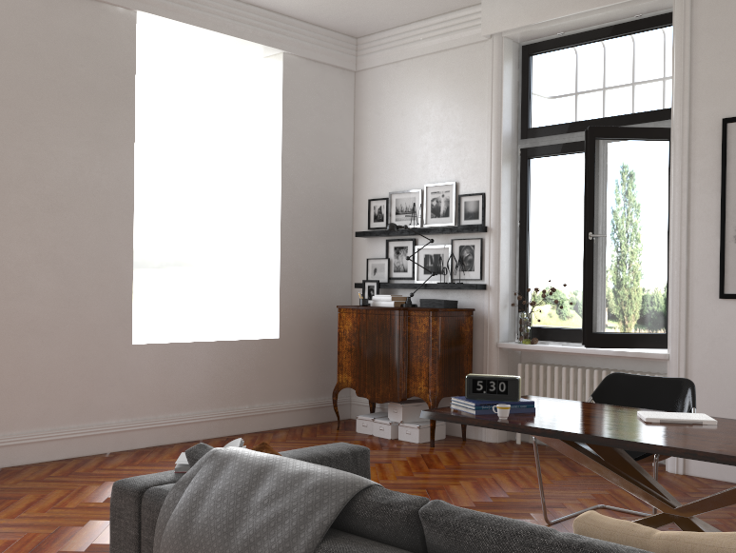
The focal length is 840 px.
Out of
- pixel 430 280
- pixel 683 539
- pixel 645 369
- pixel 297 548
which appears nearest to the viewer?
pixel 683 539

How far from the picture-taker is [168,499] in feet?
9.37

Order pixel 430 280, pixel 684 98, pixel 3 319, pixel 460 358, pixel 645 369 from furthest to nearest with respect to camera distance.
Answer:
1. pixel 430 280
2. pixel 460 358
3. pixel 645 369
4. pixel 684 98
5. pixel 3 319

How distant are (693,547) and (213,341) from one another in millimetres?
5969

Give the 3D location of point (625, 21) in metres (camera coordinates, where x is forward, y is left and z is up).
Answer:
(7.20, -2.14, 2.12)

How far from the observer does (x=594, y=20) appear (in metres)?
7.25

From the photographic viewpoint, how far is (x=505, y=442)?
25.3 ft

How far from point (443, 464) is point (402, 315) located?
1476mm

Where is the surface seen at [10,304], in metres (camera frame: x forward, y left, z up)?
(6.17, 2.67, -0.21)

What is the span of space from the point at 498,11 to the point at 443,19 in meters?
0.70

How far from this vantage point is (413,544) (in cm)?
238

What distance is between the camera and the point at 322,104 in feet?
28.2

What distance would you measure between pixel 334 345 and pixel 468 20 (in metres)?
3.43

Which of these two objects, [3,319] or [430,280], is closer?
[3,319]

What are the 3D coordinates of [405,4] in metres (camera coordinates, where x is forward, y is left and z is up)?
(7.84, -0.34, 2.51)

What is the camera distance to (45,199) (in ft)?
20.9

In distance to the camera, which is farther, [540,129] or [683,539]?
[540,129]

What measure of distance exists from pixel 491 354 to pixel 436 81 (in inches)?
105

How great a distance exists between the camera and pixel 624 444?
3581mm

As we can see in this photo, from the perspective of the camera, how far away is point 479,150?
784cm

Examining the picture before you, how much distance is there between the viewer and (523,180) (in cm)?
782

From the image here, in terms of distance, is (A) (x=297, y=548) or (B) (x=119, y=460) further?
(B) (x=119, y=460)

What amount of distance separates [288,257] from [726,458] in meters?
5.46
